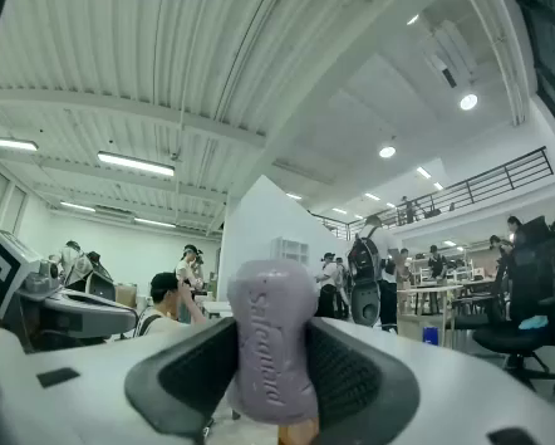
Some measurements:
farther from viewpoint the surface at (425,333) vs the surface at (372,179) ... the surface at (372,179)
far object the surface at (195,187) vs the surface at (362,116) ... the surface at (362,116)
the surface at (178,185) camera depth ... 3.09 m
